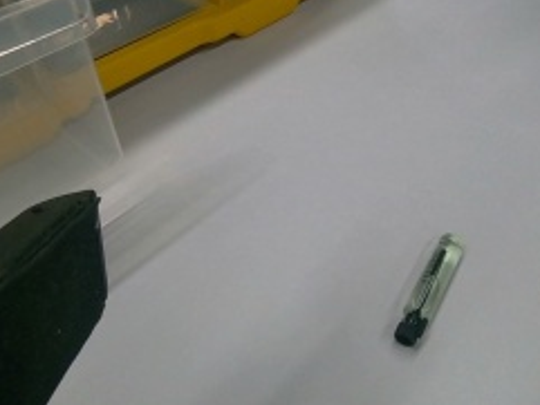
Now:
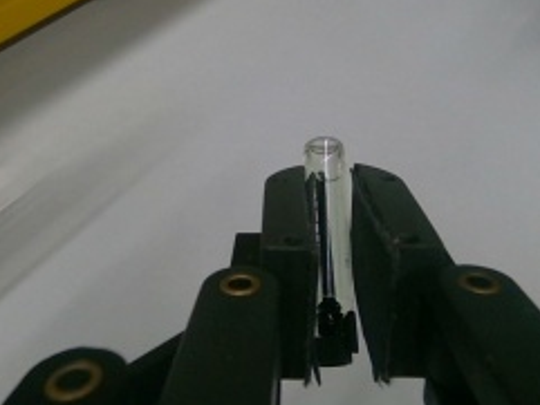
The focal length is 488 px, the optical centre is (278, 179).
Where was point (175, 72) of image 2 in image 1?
[266, 109]
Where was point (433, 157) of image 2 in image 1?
[501, 183]
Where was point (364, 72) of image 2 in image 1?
[434, 112]
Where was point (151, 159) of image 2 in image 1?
[246, 178]
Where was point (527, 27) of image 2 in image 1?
out of view
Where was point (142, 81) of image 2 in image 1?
[238, 116]
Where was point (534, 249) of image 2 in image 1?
out of view
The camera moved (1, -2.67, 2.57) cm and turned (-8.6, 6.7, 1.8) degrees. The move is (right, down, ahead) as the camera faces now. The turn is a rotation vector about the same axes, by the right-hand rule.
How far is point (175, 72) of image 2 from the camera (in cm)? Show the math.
Match in image 1: (266, 109)
Lens distortion: small
Corrected for the turn = (266, 109) rotated by (8.6, -6.7, -1.8) degrees = (203, 32)
Parallax in y = 32 - 72 = -40 px
Pixels from centre = 32 - 179 = -147 px
Depth = (focal length * move down - pixels from centre * move ahead) / parallax = (488 * (-2.67) - (-147) * 2.57) / (-40) = (-1302.96 - (-377.79)) / (-40) = -925.17 / (-40) = 23.1 cm
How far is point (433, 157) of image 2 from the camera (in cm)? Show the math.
Match in image 1: (501, 183)
Lens distortion: small
Corrected for the turn = (501, 183) rotated by (8.6, -6.7, -1.8) degrees = (436, 105)
Parallax in y = 105 - 157 = -52 px
Pixels from centre = 105 - 179 = -74 px
Depth = (focal length * move down - pixels from centre * move ahead) / parallax = (488 * (-2.67) - (-74) * 2.57) / (-52) = (-1302.96 - (-190.18)) / (-52) = -1112.78 / (-52) = 21.4 cm
